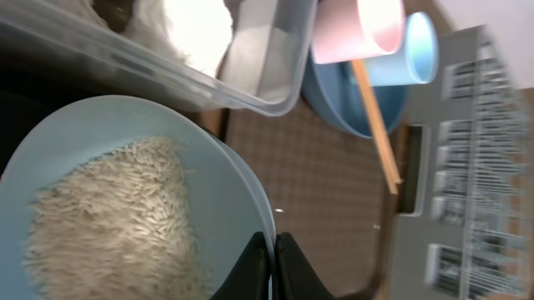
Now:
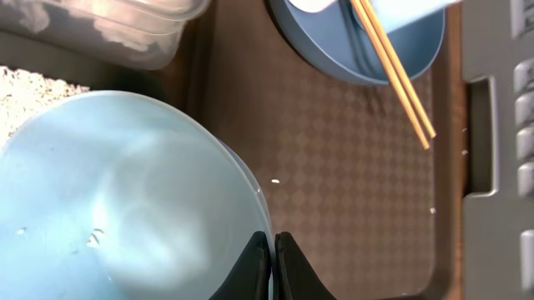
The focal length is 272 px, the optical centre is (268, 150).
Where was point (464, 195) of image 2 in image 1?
[395, 213]
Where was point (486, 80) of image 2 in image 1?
[420, 127]
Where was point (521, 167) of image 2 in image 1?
[436, 198]
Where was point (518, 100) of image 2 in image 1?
[441, 148]
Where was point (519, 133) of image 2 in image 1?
[438, 173]
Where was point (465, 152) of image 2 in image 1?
[400, 180]
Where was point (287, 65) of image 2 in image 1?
[294, 109]
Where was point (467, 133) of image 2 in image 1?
[405, 166]
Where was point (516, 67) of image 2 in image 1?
[442, 123]
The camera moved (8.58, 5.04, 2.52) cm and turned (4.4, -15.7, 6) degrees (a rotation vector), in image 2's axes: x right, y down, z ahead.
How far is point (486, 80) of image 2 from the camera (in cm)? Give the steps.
Match in image 1: (420, 127)
Lens distortion: small
Without the rotation = (420, 127) rotated by (-4.4, 15.7, -6) degrees = (534, 121)
Shift in x = 534 - 486 = 48 px
Pixels from centre = 534 - 268 = 266 px
Depth = (focal length * move right - pixels from centre * move ahead) / shift = (272 * 8.58 - 266 * 2.52) / 48 = (2333.76 - 670.32) / 48 = 1663.44 / 48 = 34.7 cm
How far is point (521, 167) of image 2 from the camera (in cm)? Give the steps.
Match in image 1: (436, 198)
Lens distortion: small
Without the rotation = (436, 198) rotated by (-4.4, 15.7, -6) degrees = (575, 208)
Shift in x = 575 - 521 = 54 px
Pixels from centre = 575 - 268 = 307 px
Depth = (focal length * move right - pixels from centre * move ahead) / shift = (272 * 8.58 - 307 * 2.52) / 54 = (2333.76 - 773.64) / 54 = 1560.12 / 54 = 28.9 cm
